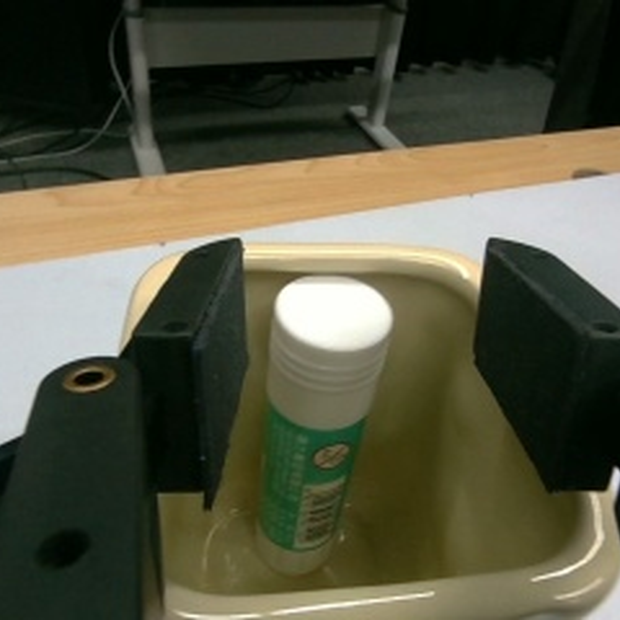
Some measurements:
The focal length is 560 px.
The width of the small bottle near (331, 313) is 0.023 meters.
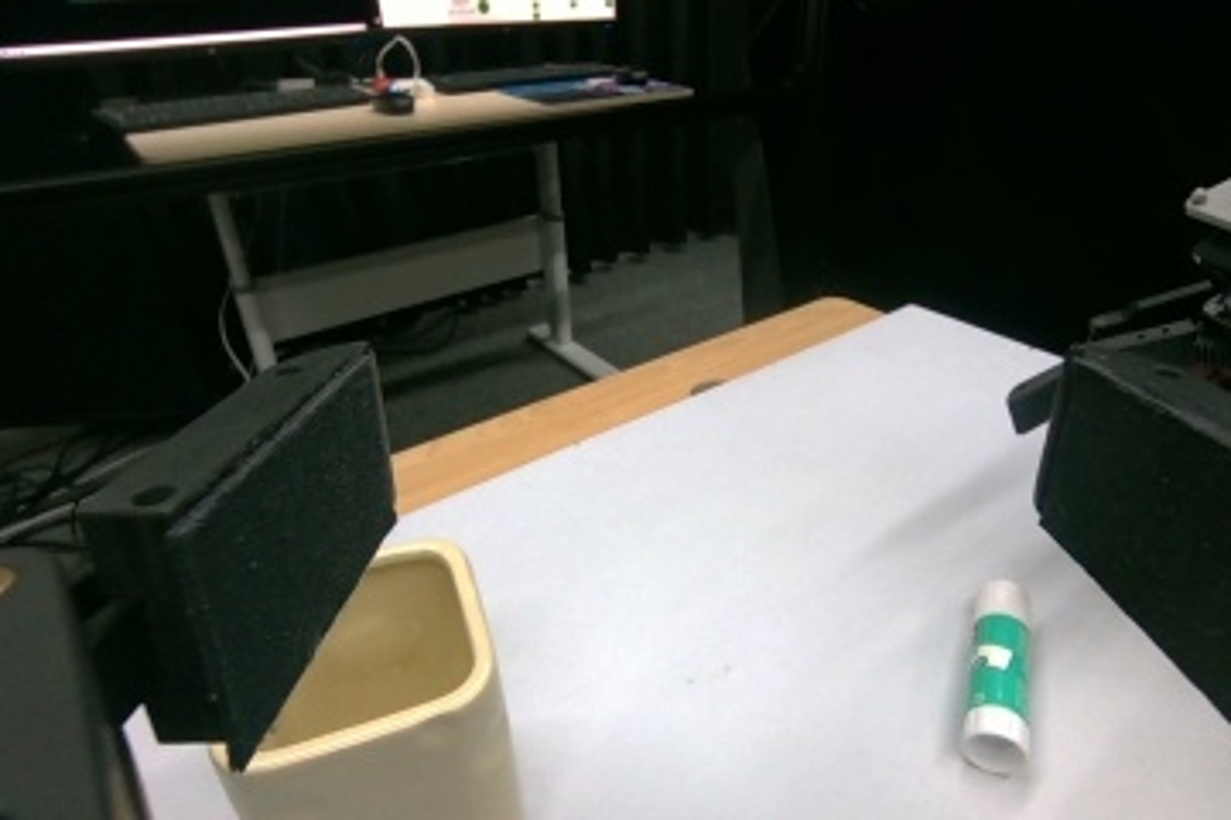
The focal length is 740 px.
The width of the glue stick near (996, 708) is 0.023 meters.
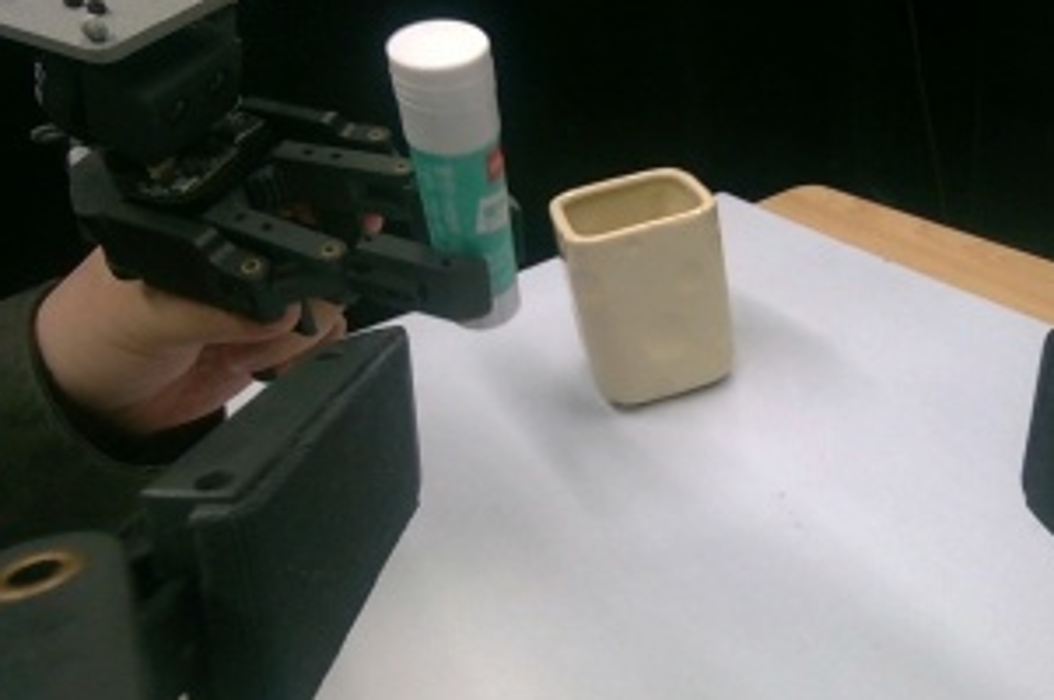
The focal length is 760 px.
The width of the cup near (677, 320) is 0.078 meters.
